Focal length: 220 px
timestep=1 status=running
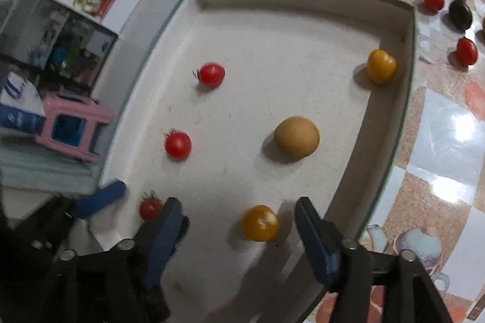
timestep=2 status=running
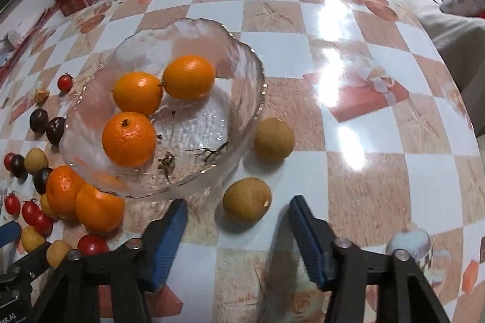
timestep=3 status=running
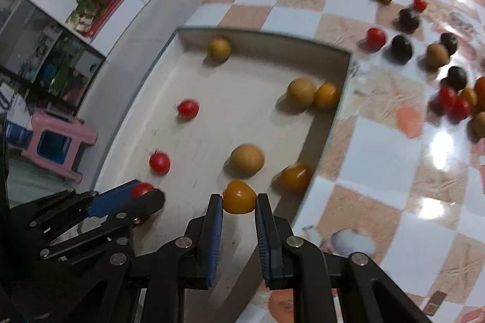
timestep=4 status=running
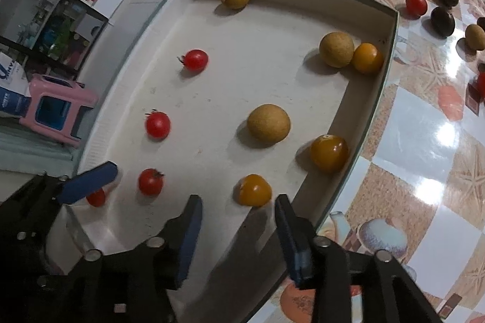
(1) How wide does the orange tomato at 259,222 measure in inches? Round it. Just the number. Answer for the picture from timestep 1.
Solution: 1
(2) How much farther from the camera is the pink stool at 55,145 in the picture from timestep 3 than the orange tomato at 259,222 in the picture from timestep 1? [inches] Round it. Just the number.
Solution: 37
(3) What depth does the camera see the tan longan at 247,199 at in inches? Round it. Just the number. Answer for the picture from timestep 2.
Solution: 4
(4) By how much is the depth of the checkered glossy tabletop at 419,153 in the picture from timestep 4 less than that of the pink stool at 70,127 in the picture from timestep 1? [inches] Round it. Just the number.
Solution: 39
